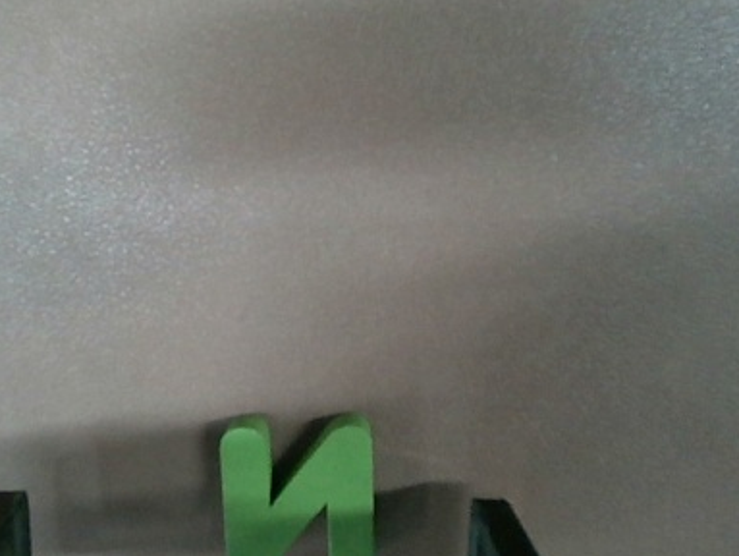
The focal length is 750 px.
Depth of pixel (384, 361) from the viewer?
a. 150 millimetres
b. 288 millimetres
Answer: a
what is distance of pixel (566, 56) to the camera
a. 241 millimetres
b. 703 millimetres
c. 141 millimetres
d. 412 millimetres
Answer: c
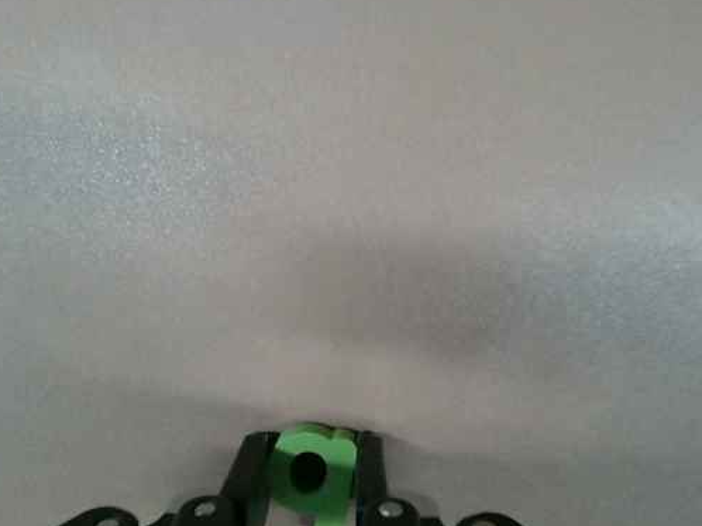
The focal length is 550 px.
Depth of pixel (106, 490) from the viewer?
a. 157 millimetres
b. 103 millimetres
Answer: a
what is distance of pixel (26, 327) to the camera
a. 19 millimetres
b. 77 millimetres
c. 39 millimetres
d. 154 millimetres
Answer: d
